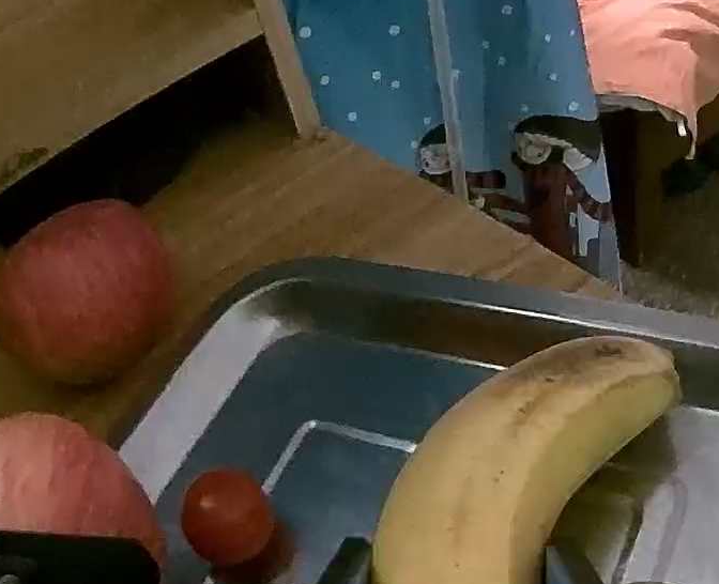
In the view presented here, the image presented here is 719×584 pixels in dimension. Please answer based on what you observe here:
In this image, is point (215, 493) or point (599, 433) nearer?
point (599, 433)

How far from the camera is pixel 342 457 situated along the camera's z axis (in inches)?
8.50

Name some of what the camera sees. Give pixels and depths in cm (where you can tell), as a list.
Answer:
- banana [503,544]
- tomato [227,518]: 19.0 cm

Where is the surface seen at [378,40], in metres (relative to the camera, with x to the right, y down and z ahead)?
(0.008, -0.148, 0.449)

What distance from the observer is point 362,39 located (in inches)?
17.62

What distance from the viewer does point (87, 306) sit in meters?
0.241

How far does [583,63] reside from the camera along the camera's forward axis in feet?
1.534

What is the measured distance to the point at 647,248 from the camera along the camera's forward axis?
48.44 inches

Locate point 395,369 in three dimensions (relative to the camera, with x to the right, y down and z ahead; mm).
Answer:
(11, 23, 235)

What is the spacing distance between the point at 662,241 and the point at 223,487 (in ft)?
3.936

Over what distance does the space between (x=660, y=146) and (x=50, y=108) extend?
982mm

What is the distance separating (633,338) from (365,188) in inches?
5.57

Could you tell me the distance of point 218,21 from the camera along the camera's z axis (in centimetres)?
31.7

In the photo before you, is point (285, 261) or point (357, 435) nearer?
point (357, 435)

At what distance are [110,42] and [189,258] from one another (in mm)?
113

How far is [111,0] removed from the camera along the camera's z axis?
0.372 meters

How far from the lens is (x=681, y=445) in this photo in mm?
186

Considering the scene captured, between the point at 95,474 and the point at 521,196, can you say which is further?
the point at 521,196
